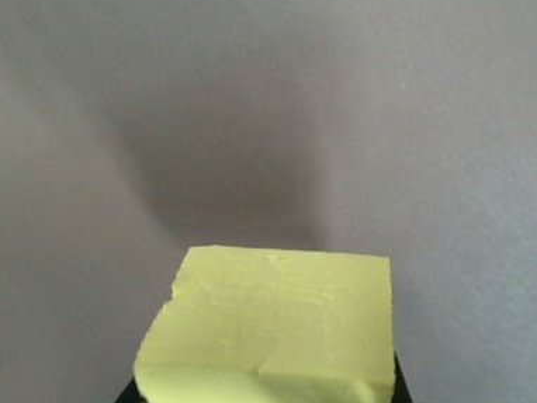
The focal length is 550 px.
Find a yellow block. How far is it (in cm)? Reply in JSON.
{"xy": [264, 364], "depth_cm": 12.2}
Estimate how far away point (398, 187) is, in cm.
23.6
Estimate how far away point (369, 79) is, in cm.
22.4
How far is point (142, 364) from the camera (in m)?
0.123
